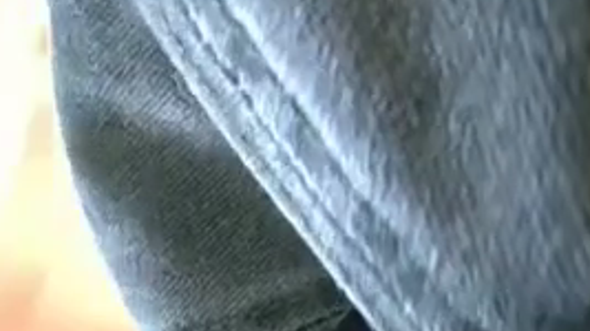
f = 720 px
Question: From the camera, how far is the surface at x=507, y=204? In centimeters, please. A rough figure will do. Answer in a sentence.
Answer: Along the camera's viewing axis, the surface at x=507, y=204 is 7 centimeters out.

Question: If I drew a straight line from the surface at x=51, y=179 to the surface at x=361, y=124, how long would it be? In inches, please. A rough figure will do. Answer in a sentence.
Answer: Measured point to point, the surface at x=51, y=179 and the surface at x=361, y=124 are 5 inches apart.

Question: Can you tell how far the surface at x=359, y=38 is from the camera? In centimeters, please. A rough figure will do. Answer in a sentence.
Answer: Along the camera's viewing axis, the surface at x=359, y=38 is 7 centimeters out.

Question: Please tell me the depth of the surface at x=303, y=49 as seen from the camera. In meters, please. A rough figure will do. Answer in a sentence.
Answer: The surface at x=303, y=49 sits 0.08 meters from the camera.

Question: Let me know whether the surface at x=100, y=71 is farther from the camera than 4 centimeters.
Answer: yes

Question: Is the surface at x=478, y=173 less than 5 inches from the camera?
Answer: yes

